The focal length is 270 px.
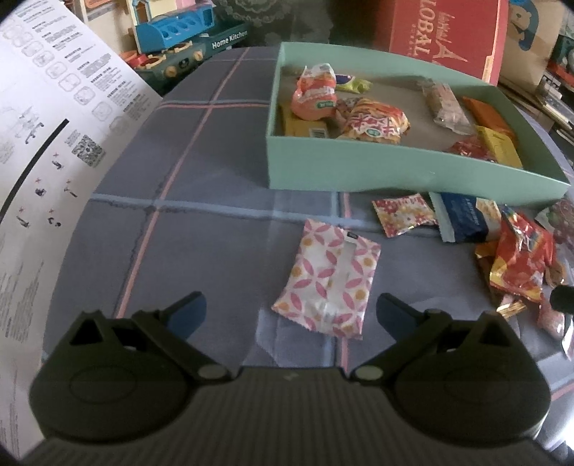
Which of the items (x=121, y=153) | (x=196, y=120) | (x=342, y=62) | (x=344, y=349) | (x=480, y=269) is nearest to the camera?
(x=344, y=349)

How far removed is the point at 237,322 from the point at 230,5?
3.593 feet

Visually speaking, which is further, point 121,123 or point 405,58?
point 121,123

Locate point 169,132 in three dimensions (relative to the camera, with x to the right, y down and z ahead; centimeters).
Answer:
(-14.2, -11.6, 27.9)

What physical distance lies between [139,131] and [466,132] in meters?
0.421

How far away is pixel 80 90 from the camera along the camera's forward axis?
0.293 metres

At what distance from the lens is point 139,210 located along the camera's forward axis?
216 millimetres

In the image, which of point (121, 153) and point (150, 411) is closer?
point (150, 411)

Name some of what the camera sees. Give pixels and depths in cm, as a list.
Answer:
- small floral sweet (403, 215): 21.0 cm
- dark blue packet (462, 220): 20.6 cm
- green box (359, 168): 20.8 cm
- pink-patterned white packet (328, 283): 17.8 cm
- checked cloth (179, 215): 21.4 cm

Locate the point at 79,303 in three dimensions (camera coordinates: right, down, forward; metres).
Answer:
(-0.172, 0.060, 0.162)

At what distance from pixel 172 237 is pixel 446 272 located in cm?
22.6

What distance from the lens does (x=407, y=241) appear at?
0.206 m

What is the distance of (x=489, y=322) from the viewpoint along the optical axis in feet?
0.234

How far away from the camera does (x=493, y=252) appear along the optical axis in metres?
0.191

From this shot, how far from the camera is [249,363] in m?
0.153

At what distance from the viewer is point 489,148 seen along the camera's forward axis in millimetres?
253

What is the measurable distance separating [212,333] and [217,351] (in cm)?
1.3

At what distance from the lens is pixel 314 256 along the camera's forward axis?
188 mm
